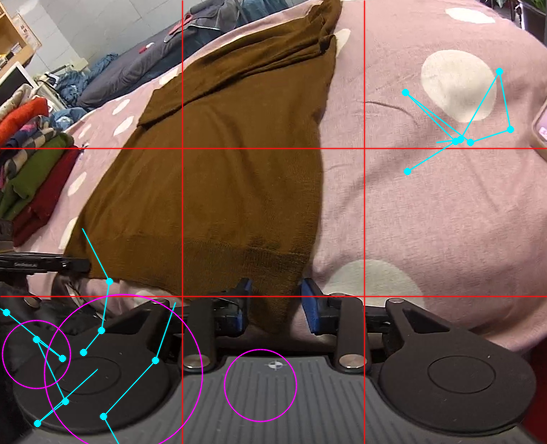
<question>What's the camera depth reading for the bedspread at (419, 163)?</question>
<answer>About 143 mm</answer>
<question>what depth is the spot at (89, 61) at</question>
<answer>About 1828 mm</answer>
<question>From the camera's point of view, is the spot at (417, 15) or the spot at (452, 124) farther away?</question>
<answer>The spot at (417, 15)</answer>
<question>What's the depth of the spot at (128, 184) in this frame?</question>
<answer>About 333 mm</answer>
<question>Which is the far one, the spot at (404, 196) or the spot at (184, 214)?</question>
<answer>The spot at (184, 214)</answer>
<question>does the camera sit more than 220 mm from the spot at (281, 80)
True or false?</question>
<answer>True</answer>
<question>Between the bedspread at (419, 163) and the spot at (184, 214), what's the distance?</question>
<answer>About 192 mm</answer>
